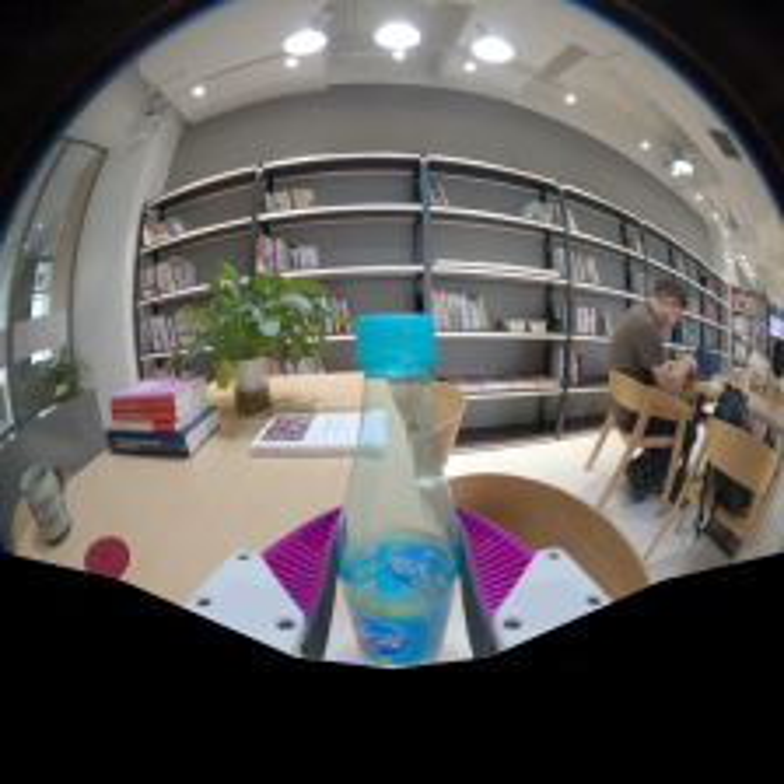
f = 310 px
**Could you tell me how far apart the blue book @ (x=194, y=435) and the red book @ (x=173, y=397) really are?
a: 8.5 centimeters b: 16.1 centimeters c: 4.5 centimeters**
a

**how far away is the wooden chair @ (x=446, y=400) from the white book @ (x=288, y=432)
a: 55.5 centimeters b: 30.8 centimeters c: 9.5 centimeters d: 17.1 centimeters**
a

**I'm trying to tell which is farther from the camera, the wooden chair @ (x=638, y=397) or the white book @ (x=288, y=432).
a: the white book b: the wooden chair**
b

